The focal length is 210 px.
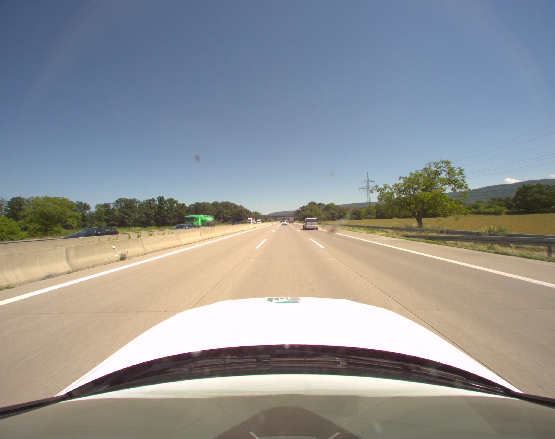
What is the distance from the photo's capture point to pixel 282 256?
8.80 metres

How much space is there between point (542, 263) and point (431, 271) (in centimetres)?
429

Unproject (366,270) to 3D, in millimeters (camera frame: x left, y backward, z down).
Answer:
(-2528, -6139, 1527)

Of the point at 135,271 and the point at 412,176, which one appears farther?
the point at 412,176

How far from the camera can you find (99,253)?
25.5ft

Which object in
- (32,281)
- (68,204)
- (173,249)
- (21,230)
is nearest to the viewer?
(32,281)

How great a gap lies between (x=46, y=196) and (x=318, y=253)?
3041 inches

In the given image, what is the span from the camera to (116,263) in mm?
8076

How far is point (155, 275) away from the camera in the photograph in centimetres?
604

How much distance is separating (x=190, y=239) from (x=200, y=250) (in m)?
4.70

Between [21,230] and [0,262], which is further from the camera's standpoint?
[21,230]

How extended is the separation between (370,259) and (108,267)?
9.55 meters

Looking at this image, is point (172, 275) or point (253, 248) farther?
point (253, 248)

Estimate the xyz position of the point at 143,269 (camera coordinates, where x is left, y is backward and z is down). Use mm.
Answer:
(4554, -6878, 1677)

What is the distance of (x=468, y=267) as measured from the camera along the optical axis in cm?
636

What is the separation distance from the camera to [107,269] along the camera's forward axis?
686 centimetres

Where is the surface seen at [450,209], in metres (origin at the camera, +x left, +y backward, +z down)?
(-23.03, -28.29, -1.17)

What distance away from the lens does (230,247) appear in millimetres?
12331

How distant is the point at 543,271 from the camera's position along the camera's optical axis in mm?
5772

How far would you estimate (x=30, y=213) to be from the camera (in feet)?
167

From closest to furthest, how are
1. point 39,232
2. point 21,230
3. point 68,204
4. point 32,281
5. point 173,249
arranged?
point 32,281, point 173,249, point 21,230, point 39,232, point 68,204

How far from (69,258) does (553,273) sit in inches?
556

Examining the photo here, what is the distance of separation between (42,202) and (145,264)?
2741 inches
